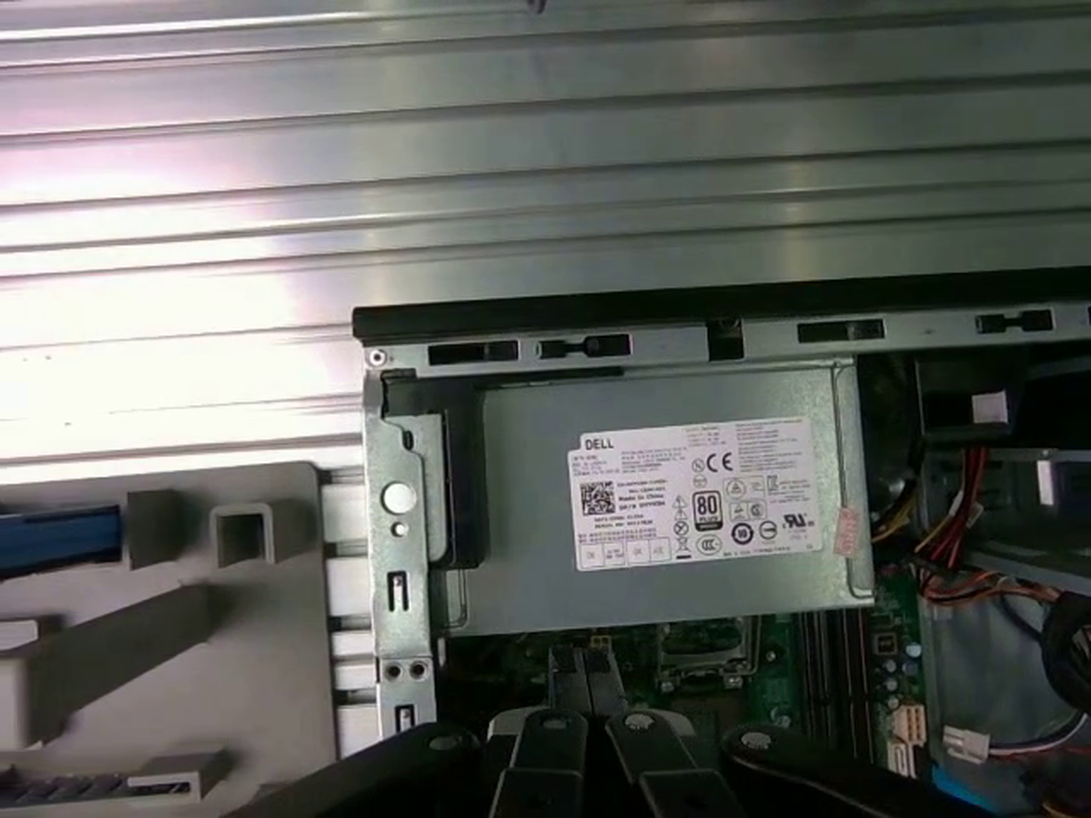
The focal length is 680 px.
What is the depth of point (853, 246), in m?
0.380
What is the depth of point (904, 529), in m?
0.344
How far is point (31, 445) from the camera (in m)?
0.367
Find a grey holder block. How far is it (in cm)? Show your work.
Pixel: (275, 532)
Endpoints: (212, 536), (313, 530)
Span in the image = √((313 − 212)² + (536 − 530)²) = 101 px
Real span ≈ 5.3 cm
Distance from the camera = focal length × real span / span in the image = 680 × 5.3 / 101 = 35.7 cm
